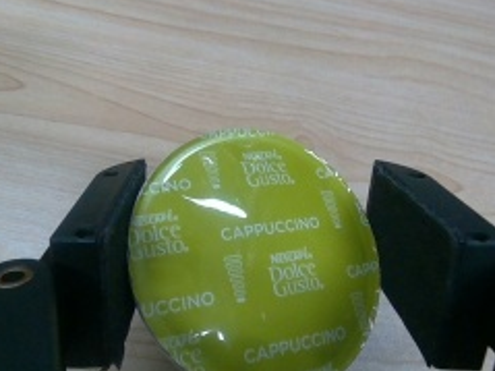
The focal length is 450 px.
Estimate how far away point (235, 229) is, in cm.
7.7
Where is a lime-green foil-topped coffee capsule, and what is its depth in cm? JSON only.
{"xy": [253, 255], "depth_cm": 7.6}
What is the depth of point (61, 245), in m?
0.067
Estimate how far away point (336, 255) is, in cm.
7.8
